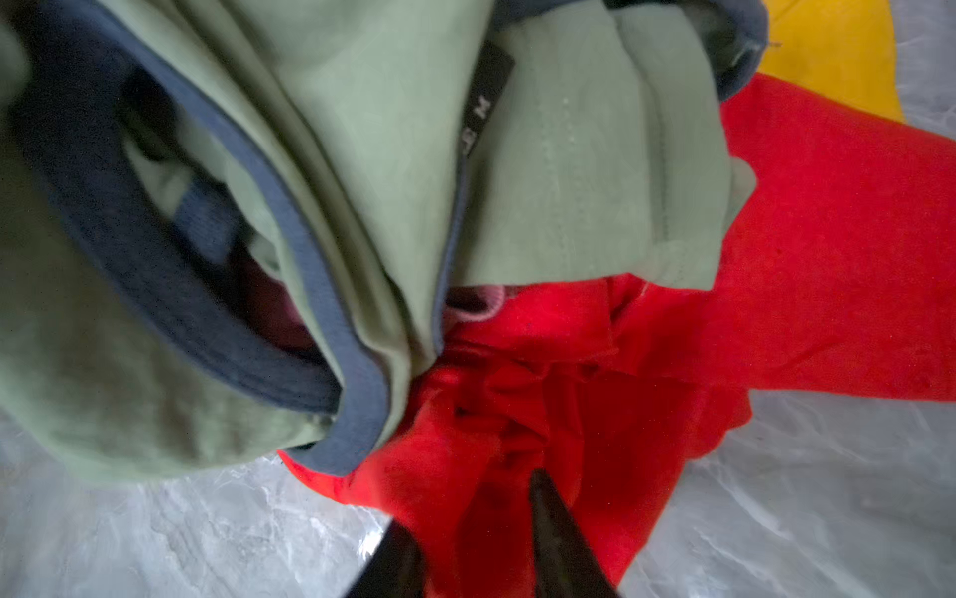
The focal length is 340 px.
How much further along its pointing direction must the tool tip go to reach the level of the red cloth near column 794, row 322?
4.8 cm.
The red cloth near column 794, row 322 — left of the gripper or not?
No.
Homework: in the wrist camera image, how far above or below the gripper axis is the red cloth near column 794, row 322?
2.2 cm up.
